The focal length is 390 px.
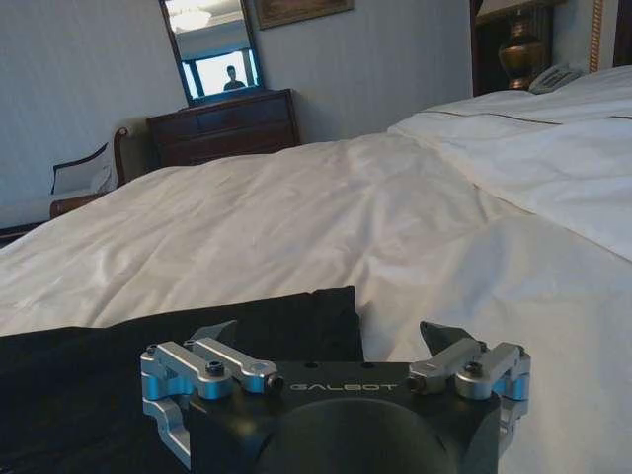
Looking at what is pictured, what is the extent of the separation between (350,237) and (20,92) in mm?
4105

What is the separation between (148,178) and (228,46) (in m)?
2.285

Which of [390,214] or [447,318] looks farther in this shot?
[390,214]

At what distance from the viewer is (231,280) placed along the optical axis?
1.694ft

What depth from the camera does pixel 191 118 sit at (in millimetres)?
3040

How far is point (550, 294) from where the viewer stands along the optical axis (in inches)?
14.13

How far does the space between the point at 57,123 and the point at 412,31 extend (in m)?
3.273

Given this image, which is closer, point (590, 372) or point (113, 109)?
point (590, 372)

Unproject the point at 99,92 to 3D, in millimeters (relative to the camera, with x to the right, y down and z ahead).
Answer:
(-1899, -1322, 3425)

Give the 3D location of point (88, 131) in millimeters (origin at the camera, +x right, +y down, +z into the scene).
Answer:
(-2065, -1002, 3546)

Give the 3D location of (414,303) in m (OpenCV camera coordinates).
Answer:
(0.104, 0.064, 0.391)

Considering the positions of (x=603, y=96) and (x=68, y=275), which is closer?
(x=68, y=275)

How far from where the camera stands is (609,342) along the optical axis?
29.3 centimetres

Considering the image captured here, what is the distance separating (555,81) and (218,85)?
2.589 meters

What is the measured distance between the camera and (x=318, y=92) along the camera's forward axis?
11.246 feet

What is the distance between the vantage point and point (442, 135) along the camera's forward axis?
1042 mm

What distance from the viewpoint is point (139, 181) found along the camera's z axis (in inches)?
57.49

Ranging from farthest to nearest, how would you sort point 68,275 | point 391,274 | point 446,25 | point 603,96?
point 446,25 → point 603,96 → point 68,275 → point 391,274

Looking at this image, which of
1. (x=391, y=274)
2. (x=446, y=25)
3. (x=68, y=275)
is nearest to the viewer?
(x=391, y=274)

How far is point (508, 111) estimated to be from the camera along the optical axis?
851mm

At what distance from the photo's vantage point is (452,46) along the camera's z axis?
3294 millimetres

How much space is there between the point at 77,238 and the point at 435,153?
0.876m

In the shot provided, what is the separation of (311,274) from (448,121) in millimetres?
749
